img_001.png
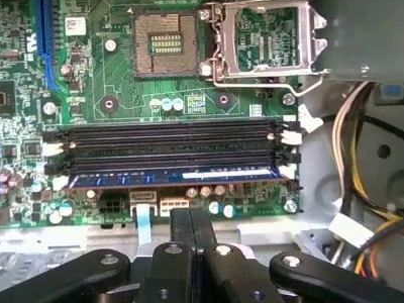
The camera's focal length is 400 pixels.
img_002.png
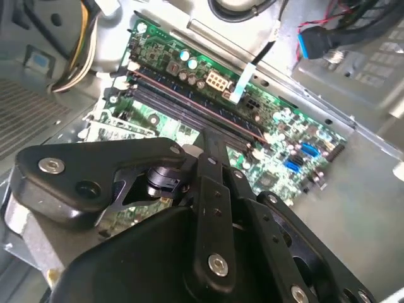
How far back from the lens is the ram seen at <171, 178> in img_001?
approximately 24.5 cm

